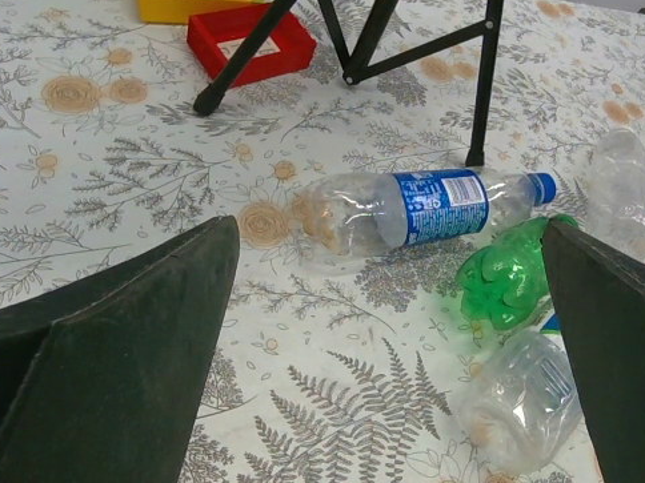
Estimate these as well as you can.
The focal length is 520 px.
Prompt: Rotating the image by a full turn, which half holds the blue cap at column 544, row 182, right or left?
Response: Right.

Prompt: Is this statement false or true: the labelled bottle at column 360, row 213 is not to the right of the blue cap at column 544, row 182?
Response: True.

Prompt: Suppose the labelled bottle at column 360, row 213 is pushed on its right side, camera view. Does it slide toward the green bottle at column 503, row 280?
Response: No.

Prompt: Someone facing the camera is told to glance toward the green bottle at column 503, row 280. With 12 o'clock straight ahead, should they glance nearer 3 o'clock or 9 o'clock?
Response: 9 o'clock.

